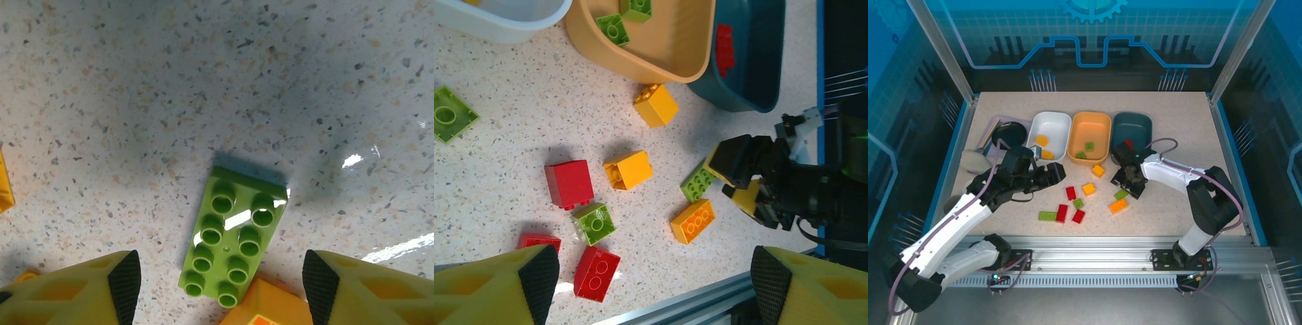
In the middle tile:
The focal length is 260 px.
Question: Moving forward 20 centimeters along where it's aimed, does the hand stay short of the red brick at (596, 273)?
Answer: No.

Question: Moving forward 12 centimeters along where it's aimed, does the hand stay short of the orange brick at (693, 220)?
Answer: Yes.

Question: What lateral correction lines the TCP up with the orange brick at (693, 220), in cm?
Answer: Measured sideways from the fingers, the position of the orange brick at (693, 220) is 5.1 centimeters to the right.

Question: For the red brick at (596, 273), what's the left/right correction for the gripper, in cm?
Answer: The lateral move that lines the hand up with the red brick at (596, 273) is 5.8 centimeters to the left.

